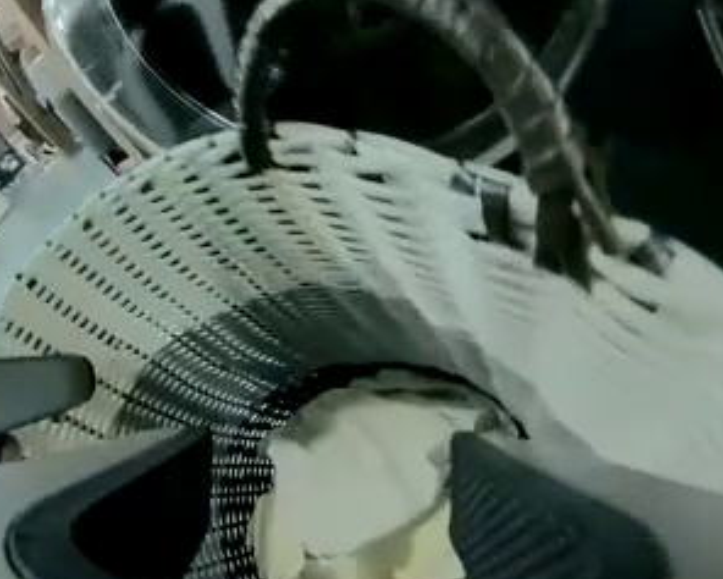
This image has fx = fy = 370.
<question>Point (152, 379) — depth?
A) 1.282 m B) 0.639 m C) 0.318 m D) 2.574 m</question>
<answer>C</answer>
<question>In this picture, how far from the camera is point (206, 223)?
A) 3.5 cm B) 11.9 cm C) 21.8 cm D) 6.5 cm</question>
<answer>C</answer>
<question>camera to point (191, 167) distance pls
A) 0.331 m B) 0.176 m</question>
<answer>B</answer>
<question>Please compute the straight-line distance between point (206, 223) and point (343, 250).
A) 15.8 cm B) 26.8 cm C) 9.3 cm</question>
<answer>C</answer>
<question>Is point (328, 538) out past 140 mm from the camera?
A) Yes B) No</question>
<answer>A</answer>
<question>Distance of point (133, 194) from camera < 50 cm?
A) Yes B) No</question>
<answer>A</answer>
